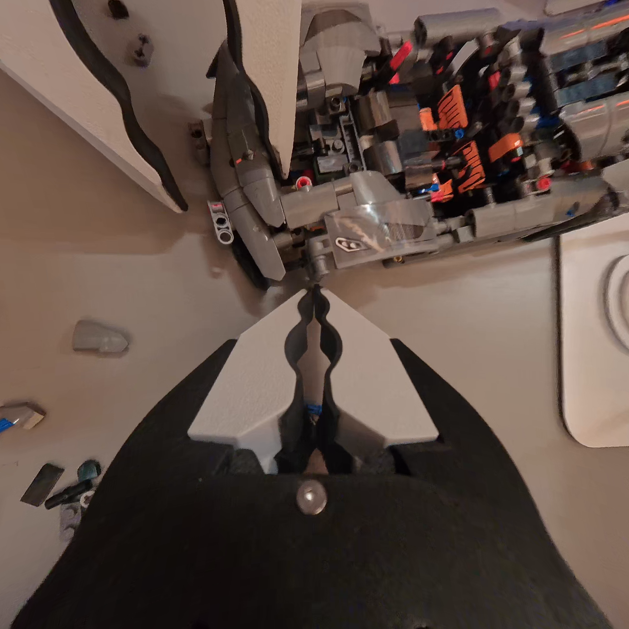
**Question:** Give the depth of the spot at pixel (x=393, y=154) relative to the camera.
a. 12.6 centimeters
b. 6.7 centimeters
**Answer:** a

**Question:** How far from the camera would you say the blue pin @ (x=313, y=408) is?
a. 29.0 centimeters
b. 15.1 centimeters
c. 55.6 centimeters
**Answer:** b

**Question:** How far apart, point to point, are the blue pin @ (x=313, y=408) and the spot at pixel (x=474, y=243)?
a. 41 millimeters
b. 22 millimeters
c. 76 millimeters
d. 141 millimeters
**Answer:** d

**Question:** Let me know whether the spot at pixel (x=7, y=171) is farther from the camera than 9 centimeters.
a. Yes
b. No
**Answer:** a

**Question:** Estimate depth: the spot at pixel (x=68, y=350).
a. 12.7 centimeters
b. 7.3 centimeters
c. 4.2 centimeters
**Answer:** a

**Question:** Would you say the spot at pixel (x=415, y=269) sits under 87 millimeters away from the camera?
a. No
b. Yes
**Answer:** a

